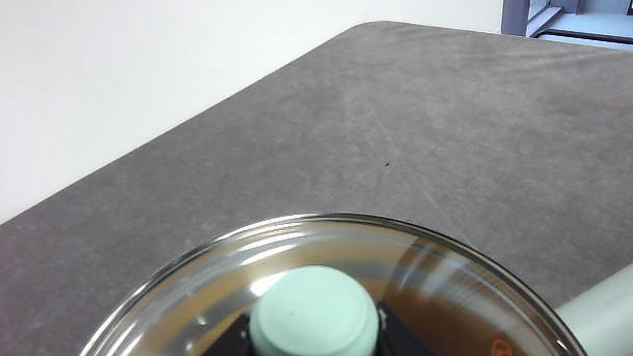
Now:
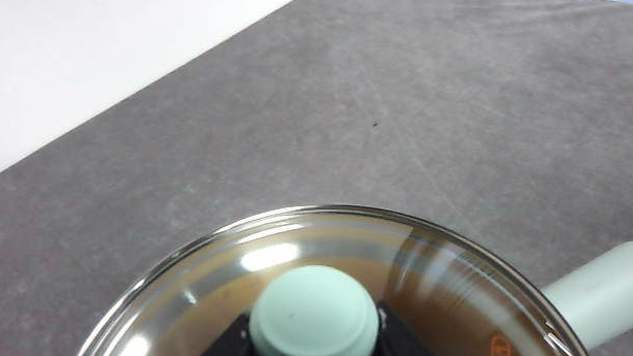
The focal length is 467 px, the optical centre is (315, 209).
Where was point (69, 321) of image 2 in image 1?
hidden
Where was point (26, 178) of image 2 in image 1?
[47, 217]
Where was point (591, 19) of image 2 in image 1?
[594, 65]
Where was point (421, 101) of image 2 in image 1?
[431, 142]
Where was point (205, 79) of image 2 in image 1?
[222, 125]
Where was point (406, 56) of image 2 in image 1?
[416, 101]
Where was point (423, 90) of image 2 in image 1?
[433, 132]
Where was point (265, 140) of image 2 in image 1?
[280, 180]
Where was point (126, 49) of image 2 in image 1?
[148, 96]
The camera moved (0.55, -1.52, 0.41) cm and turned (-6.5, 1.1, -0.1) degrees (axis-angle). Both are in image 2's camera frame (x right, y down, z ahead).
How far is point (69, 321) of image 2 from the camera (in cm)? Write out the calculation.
In image 1: hidden, so can't triangulate
Estimated depth ≈ 34.5 cm
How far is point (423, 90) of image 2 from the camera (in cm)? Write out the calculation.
In image 1: (433, 132)
Lens distortion: small
Corrected for the turn = (433, 132) rotated by (6.5, -1.1, 0.1) degrees = (427, 77)
Shift in y = 77 − 90 = -13 px
Pixels from centre = 77 − 209 = -132 px
Depth = (focal length × move down − pixels from centre × move ahead) / shift = (467 × (-1.52) − (-132) × 0.41) / (-13) = (-709.84 − (-54.12)) / (-13) = -655.72 / (-13) = 50.4 cm
